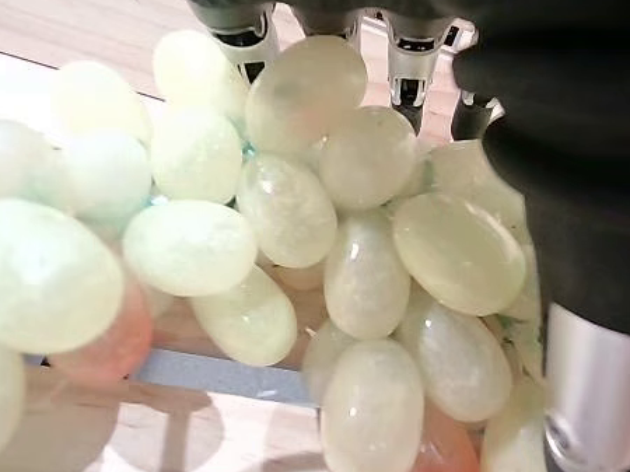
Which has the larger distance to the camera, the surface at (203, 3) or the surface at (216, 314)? The surface at (216, 314).
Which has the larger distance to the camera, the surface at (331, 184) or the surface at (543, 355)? The surface at (331, 184).
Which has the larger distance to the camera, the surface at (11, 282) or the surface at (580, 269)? The surface at (11, 282).
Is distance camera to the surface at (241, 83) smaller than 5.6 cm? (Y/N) N.
